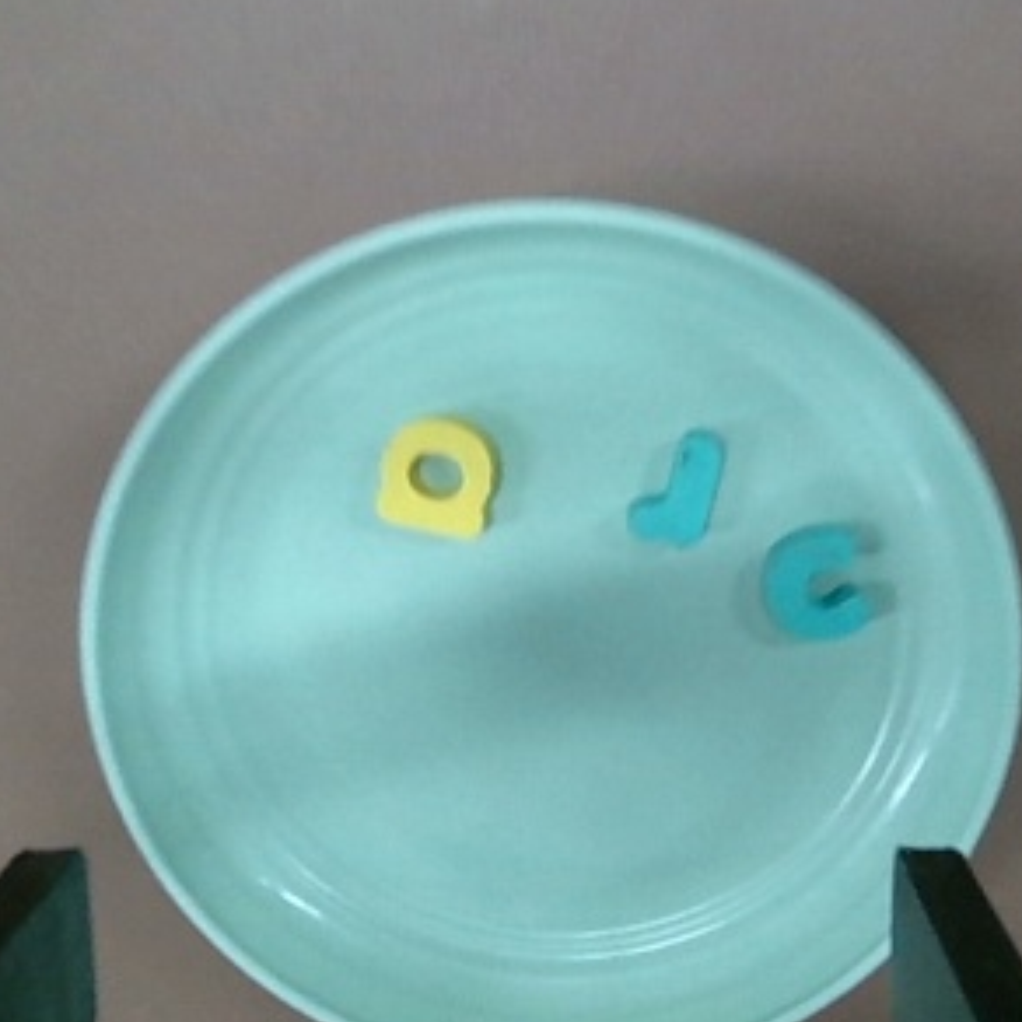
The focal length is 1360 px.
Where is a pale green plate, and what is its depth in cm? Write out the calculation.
Position in the image: (551, 964)
Opposite edges: (274, 991), (823, 288)
Span in the image = √((823 - 274)² + (991 - 288)²) = 892 px
Real span ≈ 19.6 cm
Depth = focal length × real span / span in the image = 1360 × 19.6 / 892 = 29.9 cm
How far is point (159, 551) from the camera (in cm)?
29.4
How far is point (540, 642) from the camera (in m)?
0.31
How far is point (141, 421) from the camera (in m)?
0.30
